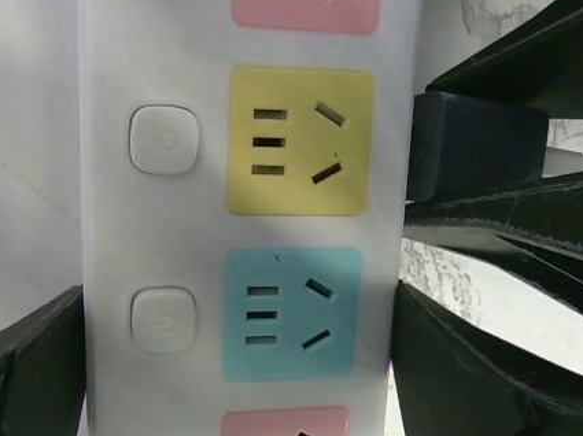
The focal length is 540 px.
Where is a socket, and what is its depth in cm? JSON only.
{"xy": [299, 132], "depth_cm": 12.3}
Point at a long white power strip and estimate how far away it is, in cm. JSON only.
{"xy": [250, 23], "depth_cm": 11.6}
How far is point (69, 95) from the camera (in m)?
0.142
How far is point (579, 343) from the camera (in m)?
0.209
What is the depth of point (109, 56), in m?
0.114
